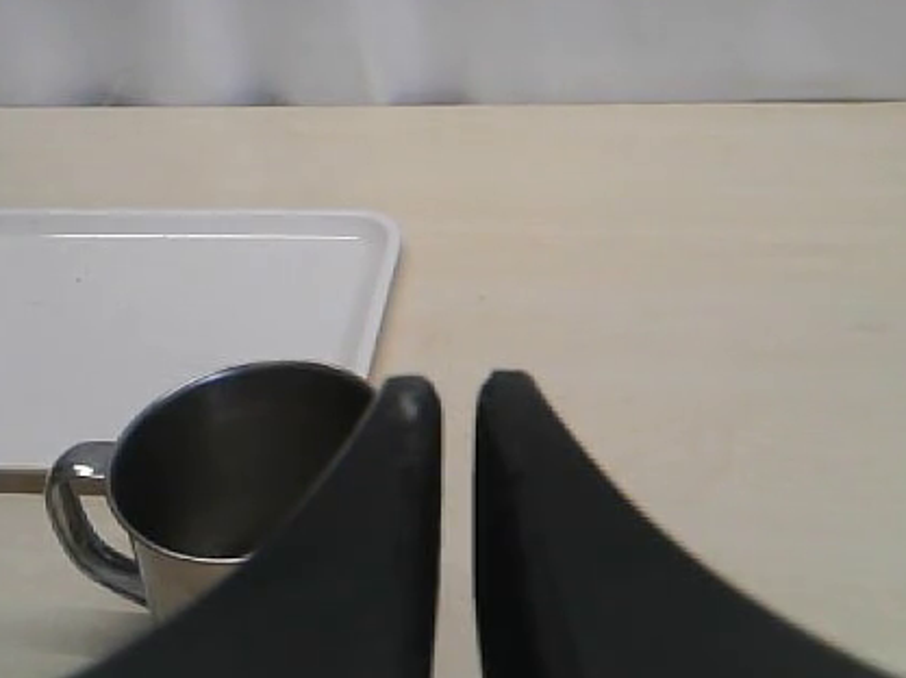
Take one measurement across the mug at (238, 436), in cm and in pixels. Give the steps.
Physical span ≈ 9.8 cm
Edge pixels: (81, 568), (324, 365)
Apparent span = √((324 − 81)² + (568 − 365)²) = 317 px
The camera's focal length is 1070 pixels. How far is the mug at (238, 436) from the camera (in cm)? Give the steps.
Depth = focal length × physical span / apparent span = 1070 × 9.8 / 317 = 33.1 cm
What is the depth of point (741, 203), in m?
0.587
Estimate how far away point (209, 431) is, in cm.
34.6
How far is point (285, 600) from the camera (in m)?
0.069
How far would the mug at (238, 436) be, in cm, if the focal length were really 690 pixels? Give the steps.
Depth = focal length × physical span / apparent span = 690 × 9.8 / 317 = 21.3 cm
